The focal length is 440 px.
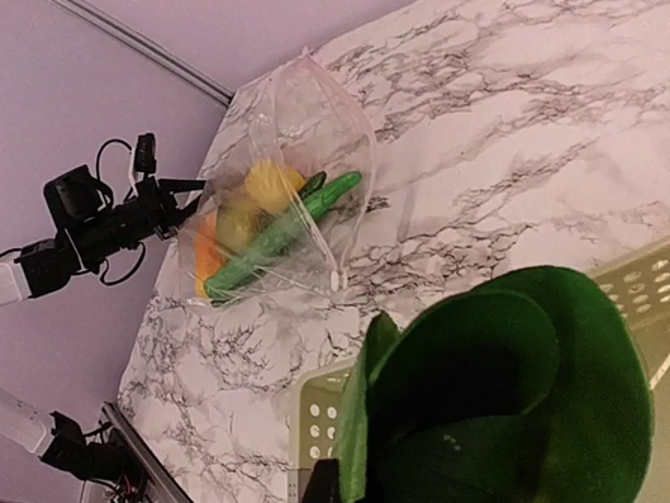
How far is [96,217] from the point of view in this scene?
0.505m

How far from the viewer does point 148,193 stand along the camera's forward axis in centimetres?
52.3

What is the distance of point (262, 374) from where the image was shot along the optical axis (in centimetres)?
45.1

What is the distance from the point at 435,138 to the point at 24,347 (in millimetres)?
809

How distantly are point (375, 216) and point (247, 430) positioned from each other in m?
0.261

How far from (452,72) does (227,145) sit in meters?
0.504

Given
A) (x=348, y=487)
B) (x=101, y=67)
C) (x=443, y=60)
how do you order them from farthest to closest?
(x=101, y=67), (x=443, y=60), (x=348, y=487)

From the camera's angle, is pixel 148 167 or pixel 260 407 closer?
pixel 260 407

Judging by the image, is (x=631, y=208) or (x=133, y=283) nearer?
(x=631, y=208)

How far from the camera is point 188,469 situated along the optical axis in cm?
48.7

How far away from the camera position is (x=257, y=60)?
0.806 meters

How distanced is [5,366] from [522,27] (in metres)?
0.979

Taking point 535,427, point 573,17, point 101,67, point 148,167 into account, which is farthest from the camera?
point 101,67

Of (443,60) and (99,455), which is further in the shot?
(99,455)

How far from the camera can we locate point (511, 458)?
0.431ft

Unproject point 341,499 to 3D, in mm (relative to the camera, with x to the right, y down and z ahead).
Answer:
(1, 48, 75)

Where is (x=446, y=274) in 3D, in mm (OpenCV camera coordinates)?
(88, 18, 338)

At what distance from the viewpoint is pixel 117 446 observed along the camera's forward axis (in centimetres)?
65.0

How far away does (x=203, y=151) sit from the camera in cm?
94.1

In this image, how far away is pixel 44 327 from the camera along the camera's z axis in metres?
0.717

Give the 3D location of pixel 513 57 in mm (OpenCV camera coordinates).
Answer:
(171, -185, 367)

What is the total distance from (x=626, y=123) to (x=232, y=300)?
0.480 metres

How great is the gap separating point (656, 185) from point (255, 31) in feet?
2.309
